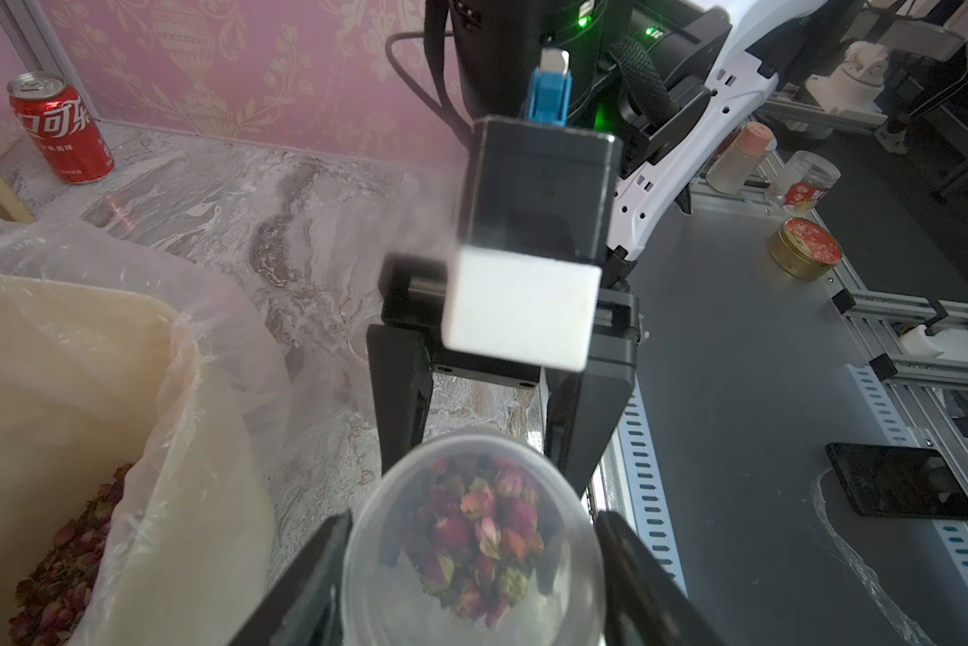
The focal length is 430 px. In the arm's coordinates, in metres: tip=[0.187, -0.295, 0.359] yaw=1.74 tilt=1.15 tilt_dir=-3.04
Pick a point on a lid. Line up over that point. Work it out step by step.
Lid: pixel (474, 550)
Spot straight below the gripper: (475, 532)
Gap right in the picture ≈ -0.001 m
Gap up in the picture ≈ -0.004 m
Picture right, in the arm's axes = (cos(yaw), sin(yaw)) = (cos(1.74), sin(1.74)) = (-0.168, 0.986)
Picture up, in the arm's axes = (-sin(yaw), cos(yaw)) = (-0.986, -0.168)
Move = gap right · picture right + gap up · picture up = -0.001 · (-0.168, 0.986) + (-0.004) · (-0.986, -0.168) = (0.004, 0.000) m
Target = tip + move = (0.187, -0.295) + (0.004, 0.000) = (0.191, -0.295) m
Distance to move = √(0.004² + 0.000²) = 0.004 m
Already lined up (within 0.02 m)? 0.004 < 0.02, so yes
